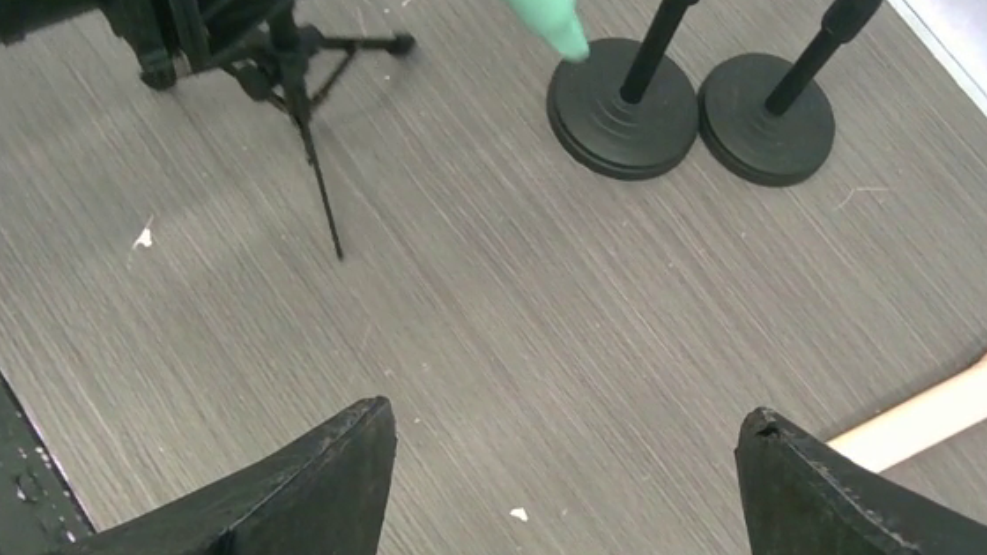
gripper tip distance to the green microphone at pixel (x=538, y=6):
11.1in.
